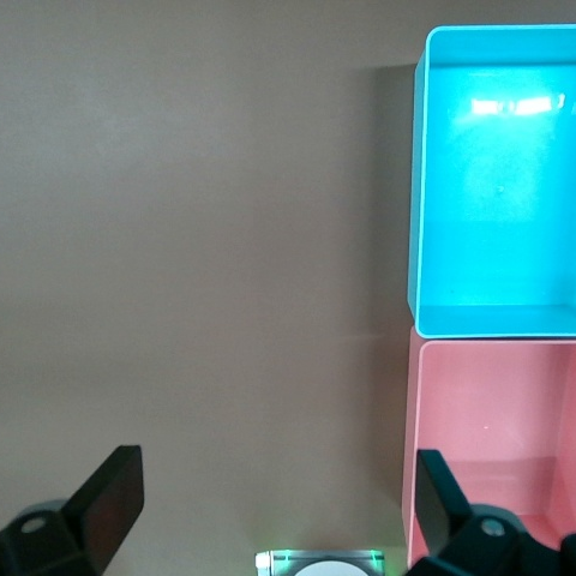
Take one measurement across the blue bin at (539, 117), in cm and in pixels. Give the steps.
Real size ≈ 32.0 cm
Opposite edges: (534, 336), (545, 26)
Apparent size = √((545 − 534)² + (336 − 26)²) = 310 px
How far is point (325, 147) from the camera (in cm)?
57.0
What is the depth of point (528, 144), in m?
0.567
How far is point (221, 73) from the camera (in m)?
0.552
